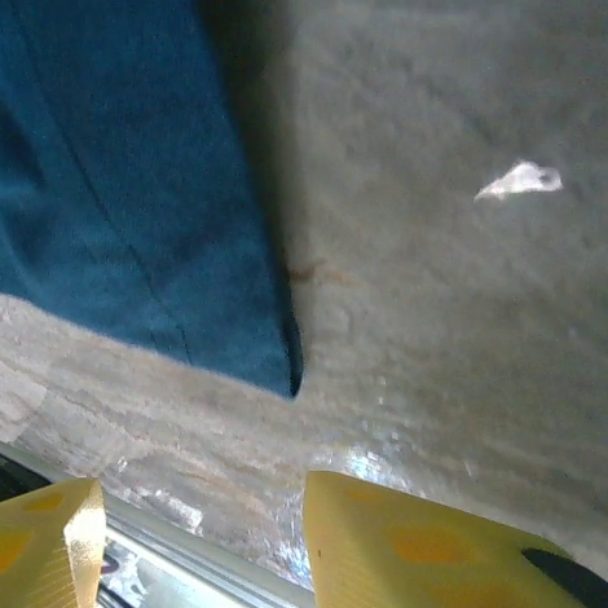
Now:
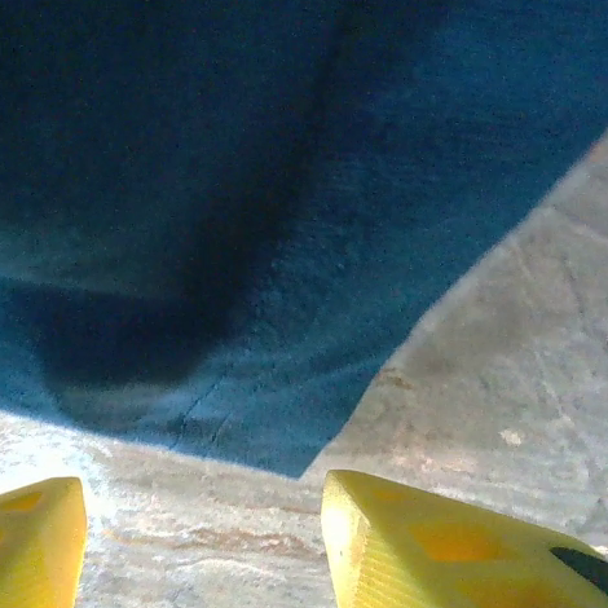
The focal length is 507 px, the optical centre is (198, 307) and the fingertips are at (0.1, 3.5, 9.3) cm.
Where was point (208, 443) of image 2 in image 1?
[185, 353]
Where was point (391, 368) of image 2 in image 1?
[321, 259]
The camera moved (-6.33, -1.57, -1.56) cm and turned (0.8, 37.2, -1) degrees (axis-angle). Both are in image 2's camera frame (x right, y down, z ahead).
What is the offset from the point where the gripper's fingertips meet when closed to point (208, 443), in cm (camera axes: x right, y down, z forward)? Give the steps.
Match in image 1: (185, 353)
Lens distortion: small
Corrected for the turn = (185, 353) rotated by (-0.8, -37.2, 1) degrees = (-209, 371)
Disparity in x = -209 − 208 = -417 px
Pixels from centre = -209 − 198 = -407 px
Depth = (focal length × move right − pixels from centre × move ahead) ÷ disparity = (507 × (-6.33) − (-407) × (-1.56)) ÷ (-417) = (-3209.31 − 634.92) ÷ (-417) = -3844.23 ÷ (-417) = 9.2 cm
Right of the camera = (x − centre x) × depth ÷ focal length = (208 − 198) × 9.2 ÷ 507 = 0.2 cm
Down from the camera = (y − centre y) × depth ÷ focal length = (443 − 307) × 9.2 ÷ 507 = 2.5 cm
Offset = (right, down, depth) − fingertips = (0.2, 2.5, 9.2) − (0.1, 3.5, 9.3) = (0.1, -1.0, -0.1) cm
Between the fingers? maybe
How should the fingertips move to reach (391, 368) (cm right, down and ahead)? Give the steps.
Match in image 1: (321, 259)
Lens distortion: small
Corrected for the turn = (321, 259) rotated by (-0.8, -37.2, 1) degrees = (-22, 263)
Disparity in x = -22 − 391 = -413 px
Pixels from centre = -22 − 198 = -220 px
Depth = (focal length × move right − pixels from centre × move ahead) ÷ disparity = (507 × (-6.33) − (-220) × (-1.56)) ÷ (-413) = (-3209.31 − 343.2) ÷ (-413) = -3552.51 ÷ (-413) = 8.6 cm
Right of the camera = (x − centre x) × depth ÷ focal length = (391 − 198) × 8.6 ÷ 507 = 3.3 cm
Down from the camera = (y − centre y) × depth ÷ focal length = (368 − 307) × 8.6 ÷ 507 = 1.0 cm
Offset = (right, down, depth) − fingertips = (3.3, 1.0, 8.6) − (0.1, 3.5, 9.3) = (3.2, -2.5, -0.7) cm
Between the fingers? no
